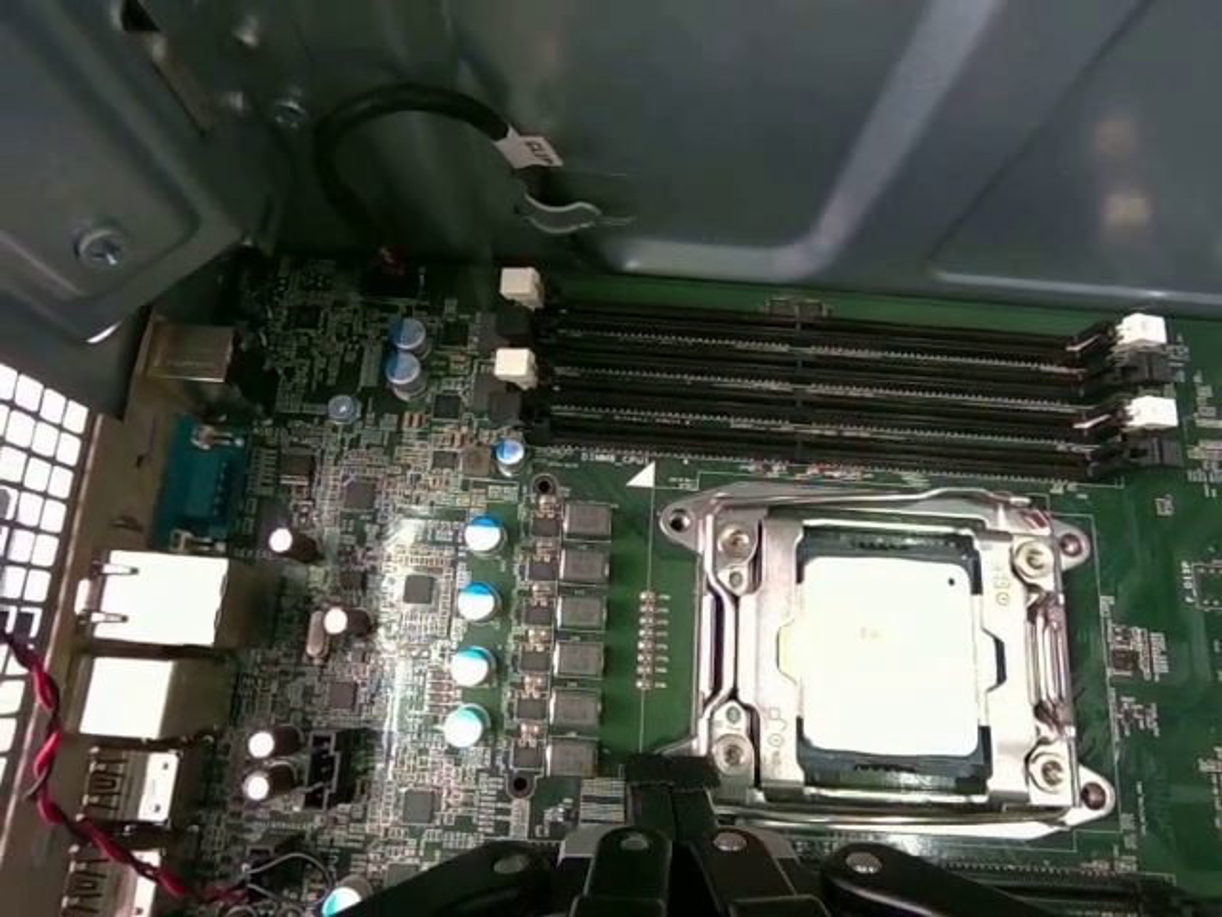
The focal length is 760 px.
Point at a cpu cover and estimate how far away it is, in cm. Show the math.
Position in the image: (869, 512)
Opposite edges: (693, 654), (1067, 666)
Apparent size = sqrt((1067 - 693)^2 + (666 - 654)^2) = 374 px
Actual size: about 8.4 cm
Distance = focal length * actual size / apparent size = 760 * 8.4 / 374 = 17.1 cm
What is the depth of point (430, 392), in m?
0.184
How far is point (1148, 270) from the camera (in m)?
0.180
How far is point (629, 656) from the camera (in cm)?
17.0
